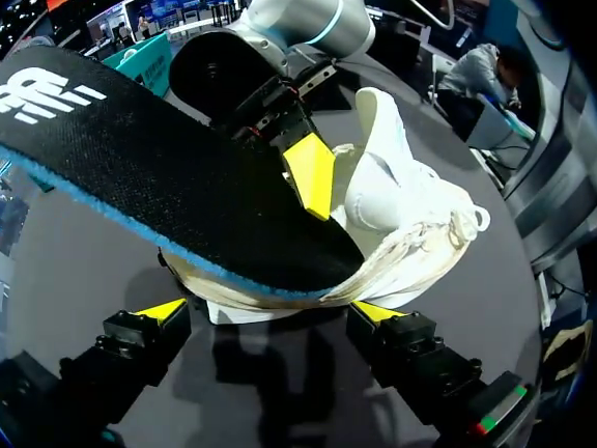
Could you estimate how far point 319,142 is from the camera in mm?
108

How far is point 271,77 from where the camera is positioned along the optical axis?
13.5 centimetres

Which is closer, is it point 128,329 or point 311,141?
point 128,329

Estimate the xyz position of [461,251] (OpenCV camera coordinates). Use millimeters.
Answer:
(144, 23, 153)

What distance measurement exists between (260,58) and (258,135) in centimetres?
5.9

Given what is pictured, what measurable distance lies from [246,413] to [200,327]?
87mm

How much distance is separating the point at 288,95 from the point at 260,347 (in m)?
0.19

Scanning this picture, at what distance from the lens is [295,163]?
106 mm

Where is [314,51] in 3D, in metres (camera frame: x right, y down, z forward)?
(0.064, -0.535, 0.526)

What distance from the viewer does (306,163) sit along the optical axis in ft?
0.34

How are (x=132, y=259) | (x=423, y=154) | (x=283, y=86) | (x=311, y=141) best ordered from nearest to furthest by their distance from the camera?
(x=311, y=141) < (x=283, y=86) < (x=132, y=259) < (x=423, y=154)

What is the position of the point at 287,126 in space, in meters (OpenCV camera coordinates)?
(-0.006, -0.059, 0.122)

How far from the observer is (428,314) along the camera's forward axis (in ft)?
0.58

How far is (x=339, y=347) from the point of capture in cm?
16.2

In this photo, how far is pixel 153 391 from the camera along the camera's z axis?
0.401 feet

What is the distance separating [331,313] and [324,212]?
0.368 ft

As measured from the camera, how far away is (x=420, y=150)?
0.966 feet

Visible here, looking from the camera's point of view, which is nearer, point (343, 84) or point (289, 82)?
point (289, 82)

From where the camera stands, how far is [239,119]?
0.15 metres

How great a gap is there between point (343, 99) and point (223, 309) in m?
0.39

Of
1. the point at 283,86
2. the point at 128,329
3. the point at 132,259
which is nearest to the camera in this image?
the point at 128,329

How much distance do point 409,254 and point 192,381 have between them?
19.9cm

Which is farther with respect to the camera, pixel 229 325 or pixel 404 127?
pixel 404 127
